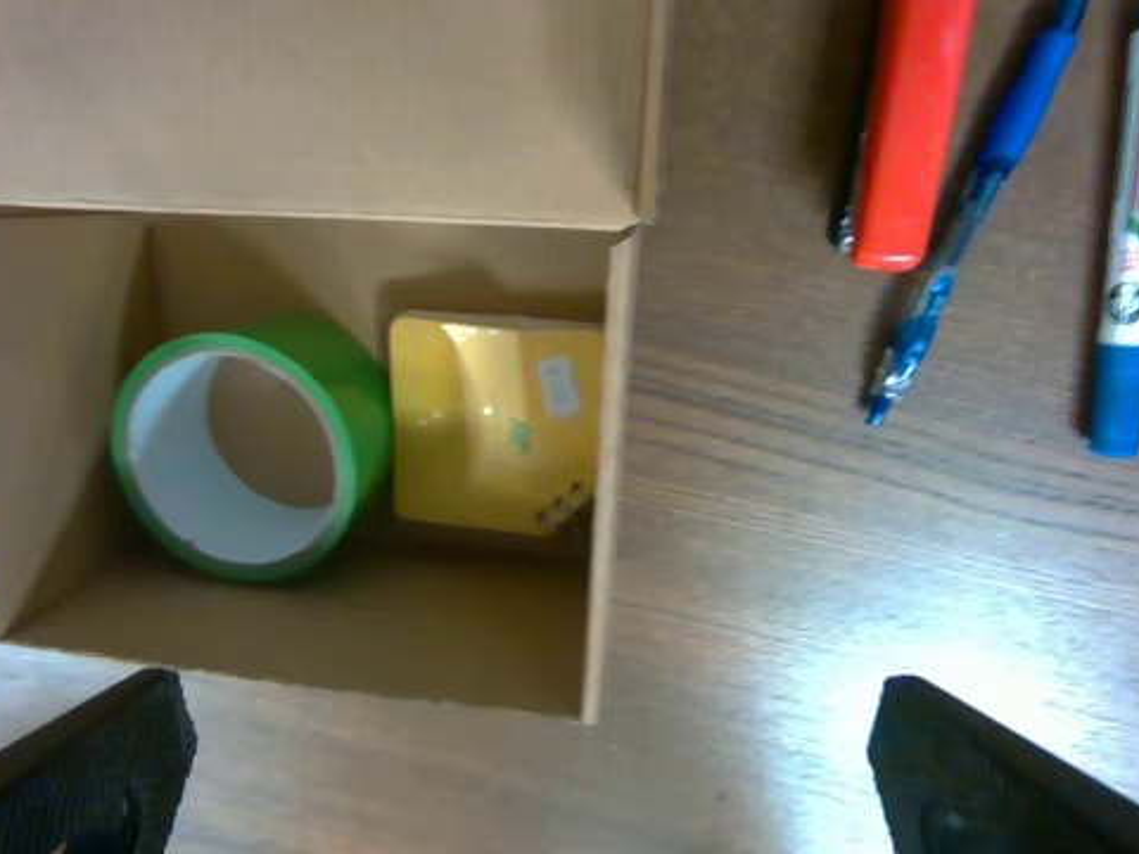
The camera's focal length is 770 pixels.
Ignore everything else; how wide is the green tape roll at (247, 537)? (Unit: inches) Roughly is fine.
4 in
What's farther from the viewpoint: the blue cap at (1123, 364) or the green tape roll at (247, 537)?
the green tape roll
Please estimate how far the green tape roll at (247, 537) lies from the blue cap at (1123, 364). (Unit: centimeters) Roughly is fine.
31 cm
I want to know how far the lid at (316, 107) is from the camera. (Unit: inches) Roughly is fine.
7 in
